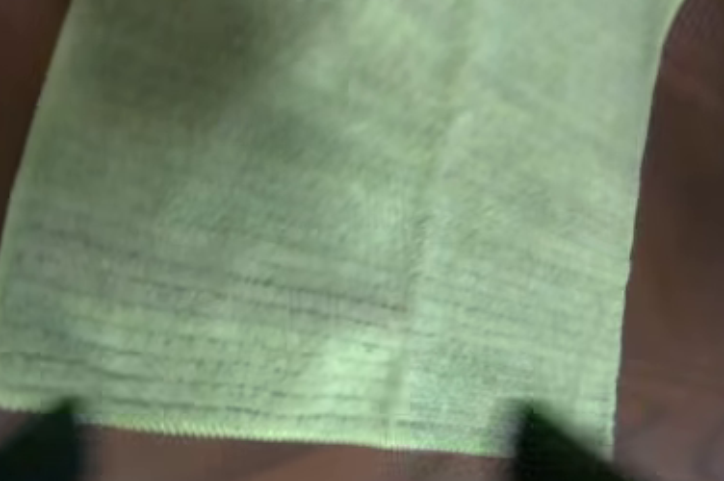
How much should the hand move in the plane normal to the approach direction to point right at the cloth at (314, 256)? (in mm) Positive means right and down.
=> [9, 47]
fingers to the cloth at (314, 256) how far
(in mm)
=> 139
